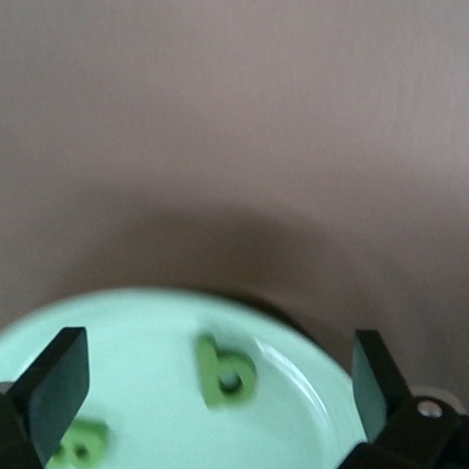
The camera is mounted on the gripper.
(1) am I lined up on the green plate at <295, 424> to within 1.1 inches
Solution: no
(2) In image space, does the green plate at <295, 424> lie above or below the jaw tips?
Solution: below
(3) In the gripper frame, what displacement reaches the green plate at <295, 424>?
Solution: 1.2 inches to the right / 2.2 inches down / 2.0 inches forward
